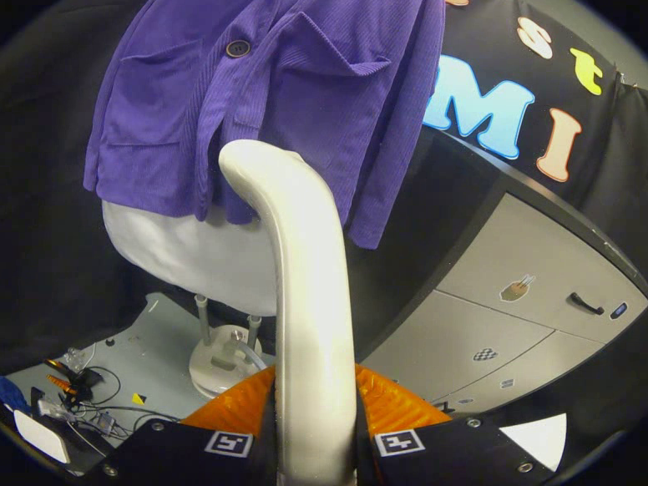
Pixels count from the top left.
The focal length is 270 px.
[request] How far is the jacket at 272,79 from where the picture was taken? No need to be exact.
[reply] 18 centimeters.
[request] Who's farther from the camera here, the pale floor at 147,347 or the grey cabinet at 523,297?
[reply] The pale floor.
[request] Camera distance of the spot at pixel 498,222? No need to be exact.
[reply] 21 centimeters.
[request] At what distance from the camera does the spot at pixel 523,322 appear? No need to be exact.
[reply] 28 centimeters.
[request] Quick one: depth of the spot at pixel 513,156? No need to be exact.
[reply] 66 centimeters.
